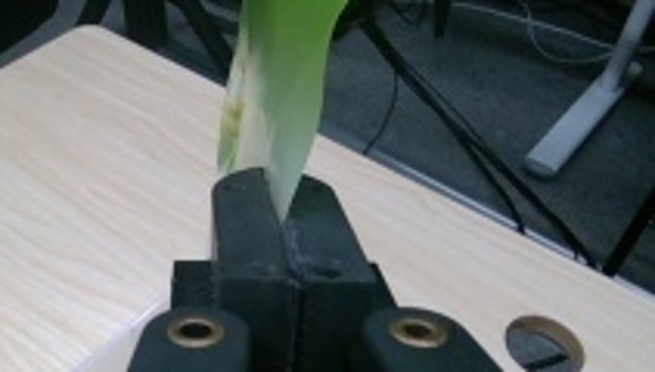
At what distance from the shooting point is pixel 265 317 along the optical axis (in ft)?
0.262

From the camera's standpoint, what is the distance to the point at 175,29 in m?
1.893

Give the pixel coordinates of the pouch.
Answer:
[299,29]

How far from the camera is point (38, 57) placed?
65.8cm

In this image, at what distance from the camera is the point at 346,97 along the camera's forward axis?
1.705 meters

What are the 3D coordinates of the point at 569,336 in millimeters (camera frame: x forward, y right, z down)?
(486, 158, 101)

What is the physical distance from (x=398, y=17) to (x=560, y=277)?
5.069ft

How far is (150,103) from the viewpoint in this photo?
2.038ft

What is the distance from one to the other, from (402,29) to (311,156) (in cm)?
140.5

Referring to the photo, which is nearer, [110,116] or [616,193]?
[110,116]

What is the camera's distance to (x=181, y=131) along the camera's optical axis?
0.596m

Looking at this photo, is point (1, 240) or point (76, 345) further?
point (1, 240)

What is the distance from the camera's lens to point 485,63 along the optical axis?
6.006 ft

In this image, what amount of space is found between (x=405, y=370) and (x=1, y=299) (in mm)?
456

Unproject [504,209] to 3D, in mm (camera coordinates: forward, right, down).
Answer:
(1483, 356, 48)

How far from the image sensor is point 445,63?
182.0cm

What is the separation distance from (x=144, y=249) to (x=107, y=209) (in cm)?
5.4

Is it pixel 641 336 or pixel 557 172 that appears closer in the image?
pixel 641 336
